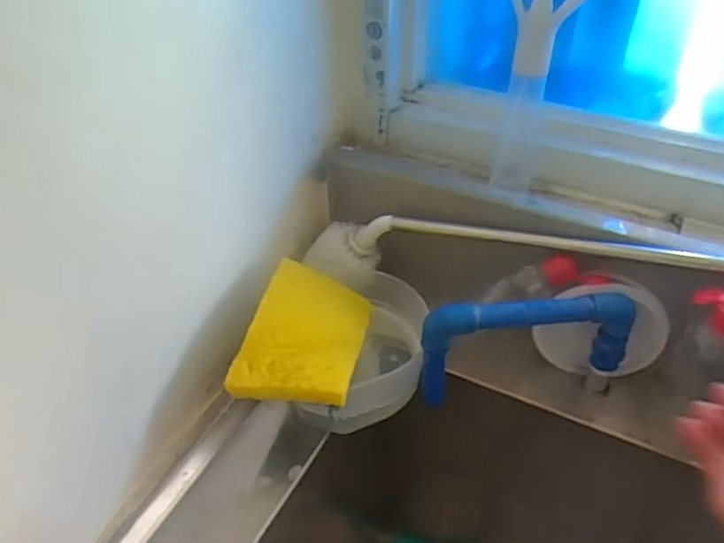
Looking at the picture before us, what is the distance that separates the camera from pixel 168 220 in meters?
0.483

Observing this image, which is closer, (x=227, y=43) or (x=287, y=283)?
(x=227, y=43)

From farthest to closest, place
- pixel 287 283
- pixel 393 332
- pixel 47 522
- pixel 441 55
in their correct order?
pixel 441 55, pixel 393 332, pixel 287 283, pixel 47 522

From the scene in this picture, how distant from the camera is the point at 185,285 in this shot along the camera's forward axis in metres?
0.514

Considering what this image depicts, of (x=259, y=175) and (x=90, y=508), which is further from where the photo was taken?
(x=259, y=175)

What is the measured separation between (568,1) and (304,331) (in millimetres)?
355

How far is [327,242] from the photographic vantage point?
64.1cm

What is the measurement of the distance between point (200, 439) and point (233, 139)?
26.1 centimetres

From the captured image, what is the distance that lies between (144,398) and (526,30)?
0.445 metres

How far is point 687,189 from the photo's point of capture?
587mm

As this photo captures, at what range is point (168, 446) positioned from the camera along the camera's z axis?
1.729ft

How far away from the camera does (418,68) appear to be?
0.676m

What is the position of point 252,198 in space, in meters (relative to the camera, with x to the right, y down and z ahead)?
(-0.099, -0.066, 0.568)

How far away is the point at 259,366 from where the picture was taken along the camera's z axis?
505 millimetres

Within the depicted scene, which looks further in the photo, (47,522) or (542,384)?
(542,384)

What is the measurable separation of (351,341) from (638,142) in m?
0.340

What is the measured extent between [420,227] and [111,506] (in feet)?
1.178

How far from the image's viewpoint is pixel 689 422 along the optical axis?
16.60 inches

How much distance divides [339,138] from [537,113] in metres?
0.226

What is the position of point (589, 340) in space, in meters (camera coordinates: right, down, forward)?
(0.209, 0.063, 0.573)

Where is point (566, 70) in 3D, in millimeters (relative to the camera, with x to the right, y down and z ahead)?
(294, -291, 901)

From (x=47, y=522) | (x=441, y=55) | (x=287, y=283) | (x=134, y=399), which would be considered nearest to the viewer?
(x=47, y=522)

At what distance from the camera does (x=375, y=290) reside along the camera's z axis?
634 mm
